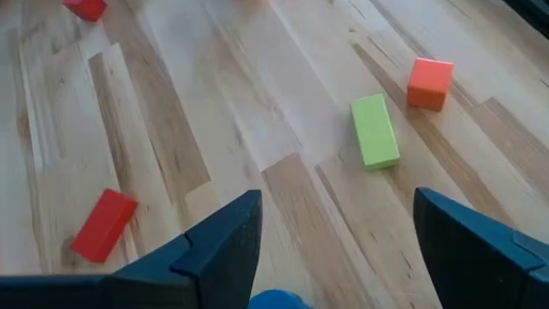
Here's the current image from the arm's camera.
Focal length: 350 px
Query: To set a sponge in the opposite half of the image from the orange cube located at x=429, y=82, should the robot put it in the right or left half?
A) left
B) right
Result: A
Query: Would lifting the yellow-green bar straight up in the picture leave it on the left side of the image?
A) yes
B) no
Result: B
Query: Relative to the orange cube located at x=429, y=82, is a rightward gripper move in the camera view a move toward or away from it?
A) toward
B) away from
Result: A
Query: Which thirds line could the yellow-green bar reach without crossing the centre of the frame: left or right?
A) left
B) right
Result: B
